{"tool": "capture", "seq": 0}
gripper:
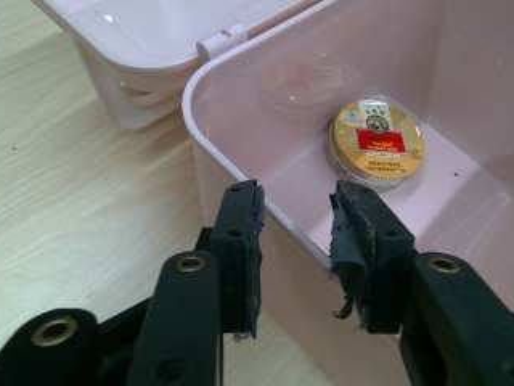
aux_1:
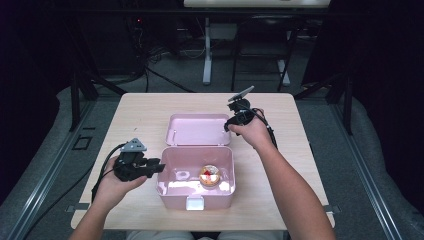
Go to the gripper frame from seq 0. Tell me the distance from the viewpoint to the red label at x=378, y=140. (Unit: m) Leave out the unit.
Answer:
0.251
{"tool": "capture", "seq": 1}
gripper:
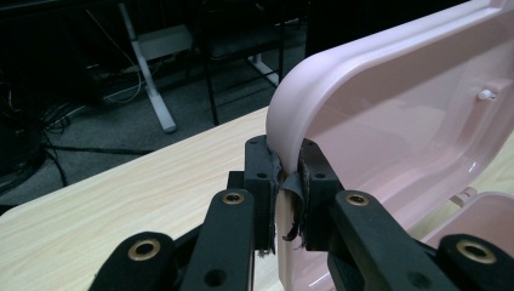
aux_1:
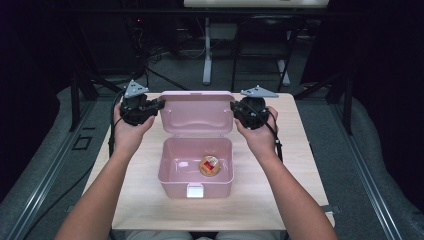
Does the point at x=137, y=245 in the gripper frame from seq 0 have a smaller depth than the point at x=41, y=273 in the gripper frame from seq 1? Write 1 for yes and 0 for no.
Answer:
1
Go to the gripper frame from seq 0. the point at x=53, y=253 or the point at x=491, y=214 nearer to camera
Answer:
point at x=53, y=253
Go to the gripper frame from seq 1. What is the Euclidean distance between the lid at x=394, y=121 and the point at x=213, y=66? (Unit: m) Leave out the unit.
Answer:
1.931
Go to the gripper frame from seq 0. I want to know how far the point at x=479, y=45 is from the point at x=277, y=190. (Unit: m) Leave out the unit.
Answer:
0.168
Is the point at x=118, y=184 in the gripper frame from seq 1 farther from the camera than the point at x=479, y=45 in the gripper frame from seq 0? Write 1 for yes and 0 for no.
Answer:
1
